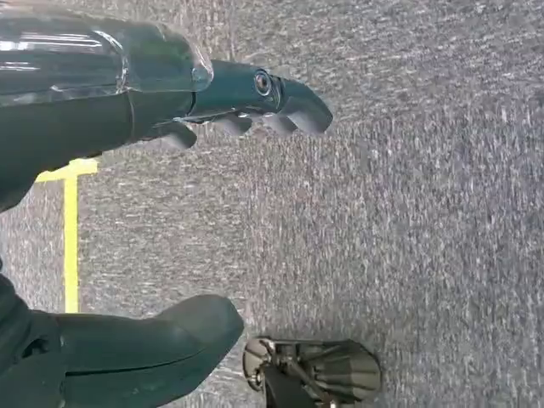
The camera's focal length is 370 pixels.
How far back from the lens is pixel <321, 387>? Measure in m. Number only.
0.448
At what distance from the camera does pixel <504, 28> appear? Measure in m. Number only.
0.425
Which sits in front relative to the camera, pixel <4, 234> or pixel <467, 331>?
pixel <467, 331>
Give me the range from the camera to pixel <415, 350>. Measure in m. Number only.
0.442
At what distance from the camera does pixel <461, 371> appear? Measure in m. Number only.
0.426
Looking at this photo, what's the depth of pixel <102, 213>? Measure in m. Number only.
0.594
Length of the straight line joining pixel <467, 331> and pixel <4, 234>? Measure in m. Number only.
0.779
